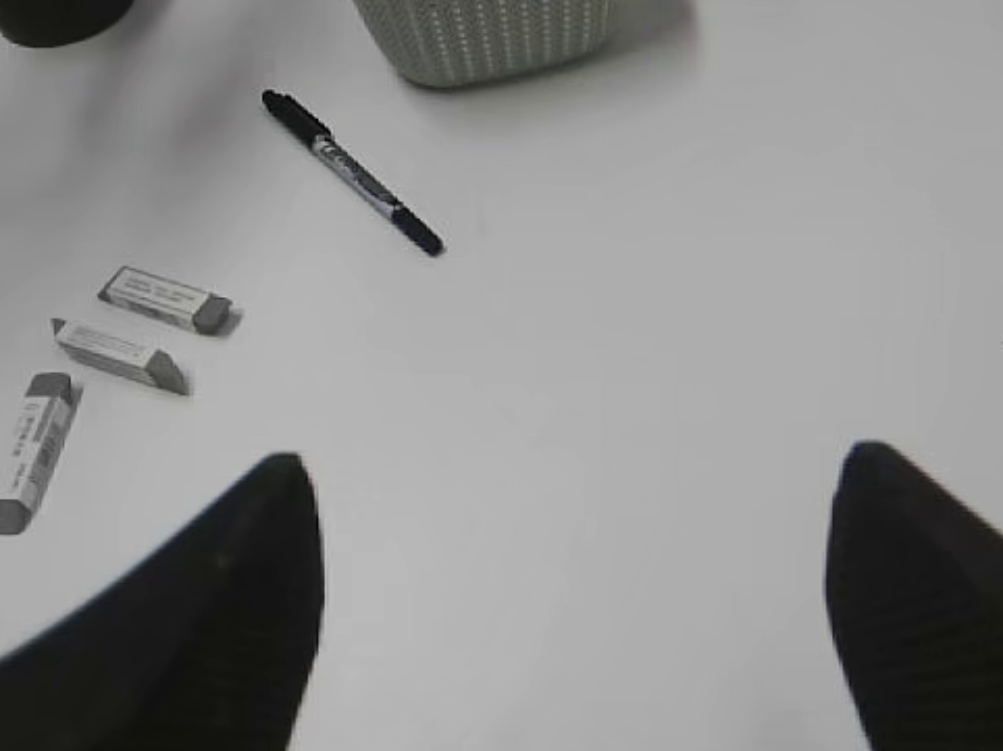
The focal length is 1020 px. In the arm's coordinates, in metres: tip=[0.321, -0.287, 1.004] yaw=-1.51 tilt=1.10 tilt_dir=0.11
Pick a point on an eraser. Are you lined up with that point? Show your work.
Eraser: at (179, 304)
Where the gripper would land if lowered straight down: below the image
Offset right in the image ~ -0.183 m
Offset up in the image ~ 0.216 m
Image right, in the arm's axes = (cos(yaw), sin(yaw)) = (cos(-1.51), sin(-1.51)) = (0.061, -0.998)
Image up, in the arm's axes = (-sin(yaw), cos(yaw)) = (0.998, 0.061)
Move = offset right * image right + offset up * image up = -0.183 * (0.061, -0.998) + 0.216 * (0.998, 0.061) = (0.204, 0.196) m
Goal = tip + move = (0.321, -0.287) + (0.204, 0.196) = (0.525, -0.091) m
Length of the move = sqrt(0.204**2 + 0.196**2) = 0.283 m
Lined up (within 0.02 m)? 0.283 >= 0.02, so no
